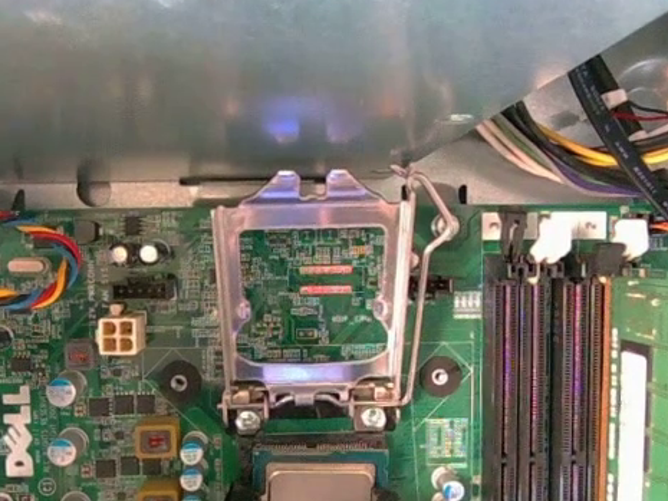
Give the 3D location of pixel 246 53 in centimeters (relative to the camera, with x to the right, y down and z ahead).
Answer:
(-1.0, -2.1, 6.3)

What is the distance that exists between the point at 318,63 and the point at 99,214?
110mm

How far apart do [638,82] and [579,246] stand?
62 millimetres

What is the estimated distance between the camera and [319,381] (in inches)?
6.26

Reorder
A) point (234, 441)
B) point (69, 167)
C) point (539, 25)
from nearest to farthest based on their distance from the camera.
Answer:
point (539, 25), point (69, 167), point (234, 441)

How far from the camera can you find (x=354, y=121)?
0.327ft

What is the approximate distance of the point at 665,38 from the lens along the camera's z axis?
19.0 centimetres

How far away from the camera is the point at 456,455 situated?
16.9 cm

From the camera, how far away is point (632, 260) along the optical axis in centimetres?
15.9

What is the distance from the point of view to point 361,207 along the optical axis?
0.452 feet

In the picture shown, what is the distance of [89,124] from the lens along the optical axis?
3.66 inches

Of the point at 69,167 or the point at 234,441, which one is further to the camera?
the point at 234,441

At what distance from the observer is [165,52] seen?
61 millimetres

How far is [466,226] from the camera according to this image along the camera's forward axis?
0.559ft

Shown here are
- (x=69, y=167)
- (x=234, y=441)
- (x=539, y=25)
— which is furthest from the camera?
(x=234, y=441)

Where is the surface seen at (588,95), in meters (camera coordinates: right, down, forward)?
(0.067, -0.041, 0.158)

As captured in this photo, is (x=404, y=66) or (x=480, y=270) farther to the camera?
(x=480, y=270)

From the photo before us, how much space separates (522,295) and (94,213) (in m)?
0.12

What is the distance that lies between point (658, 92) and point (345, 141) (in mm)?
127

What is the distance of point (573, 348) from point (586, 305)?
0.042 ft

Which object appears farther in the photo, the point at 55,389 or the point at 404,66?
the point at 55,389

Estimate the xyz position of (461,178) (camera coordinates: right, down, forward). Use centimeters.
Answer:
(3.9, -2.2, 17.9)

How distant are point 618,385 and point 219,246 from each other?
11.5cm
